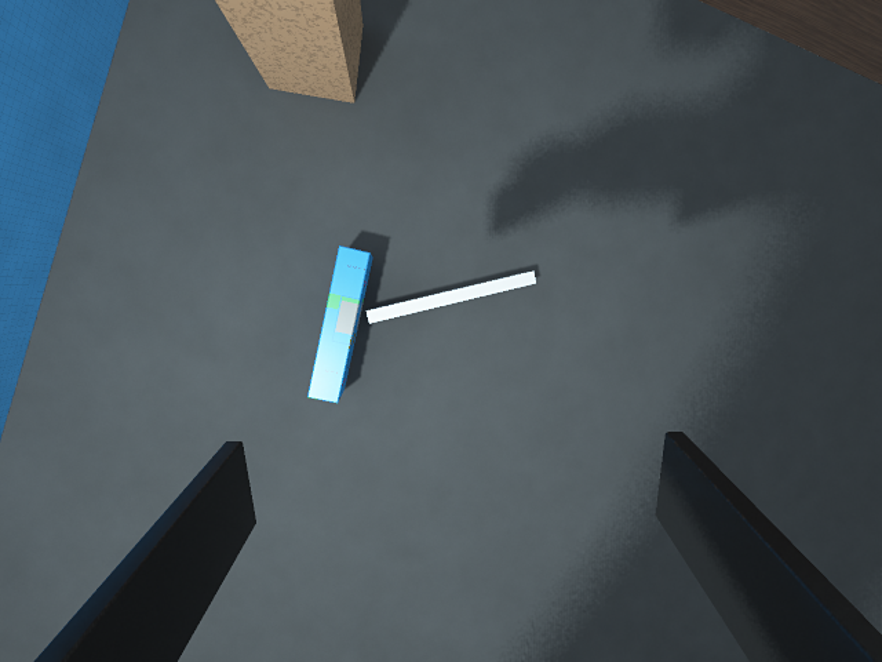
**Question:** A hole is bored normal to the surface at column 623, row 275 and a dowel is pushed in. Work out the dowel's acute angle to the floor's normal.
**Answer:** approx. 0°

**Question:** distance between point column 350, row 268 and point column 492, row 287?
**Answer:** approx. 4.6 in

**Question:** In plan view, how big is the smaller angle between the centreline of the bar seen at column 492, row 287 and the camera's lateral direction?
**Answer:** approx. 13°

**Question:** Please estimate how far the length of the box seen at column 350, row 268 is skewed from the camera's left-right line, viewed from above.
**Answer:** approx. 77°

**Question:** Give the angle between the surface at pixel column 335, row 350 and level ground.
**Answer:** approx. 0°

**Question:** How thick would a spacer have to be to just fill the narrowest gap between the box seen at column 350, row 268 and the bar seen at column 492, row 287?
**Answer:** approx. 0.2 in

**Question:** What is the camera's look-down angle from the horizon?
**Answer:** approx. 82°

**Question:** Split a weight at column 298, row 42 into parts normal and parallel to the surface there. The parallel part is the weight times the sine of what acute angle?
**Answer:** approx. 90°

